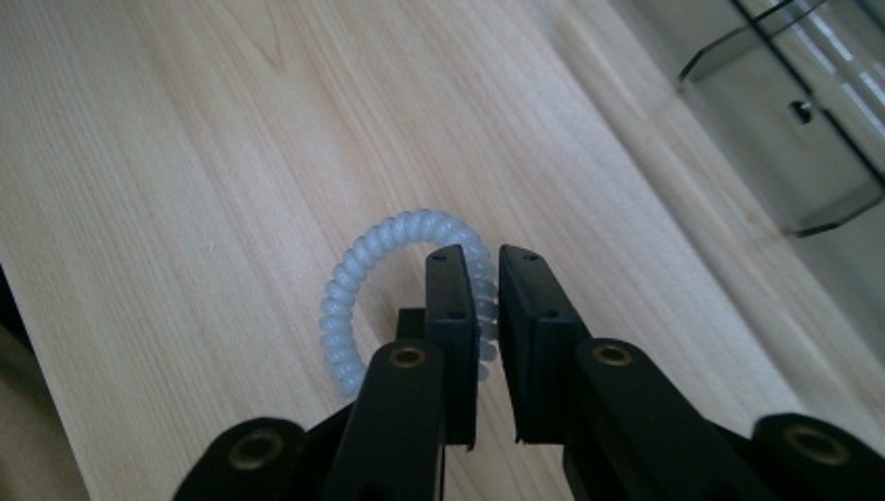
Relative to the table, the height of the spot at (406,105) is 0.000 m.
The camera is 0.150 m above the table.
